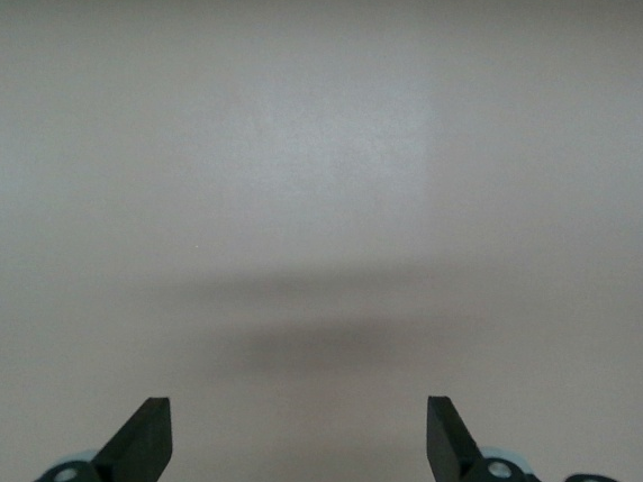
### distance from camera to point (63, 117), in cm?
50.6

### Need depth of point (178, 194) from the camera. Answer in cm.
51.3

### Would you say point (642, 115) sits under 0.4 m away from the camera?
No.

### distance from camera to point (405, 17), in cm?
49.4

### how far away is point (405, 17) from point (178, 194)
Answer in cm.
33.3

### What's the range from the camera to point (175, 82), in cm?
50.2

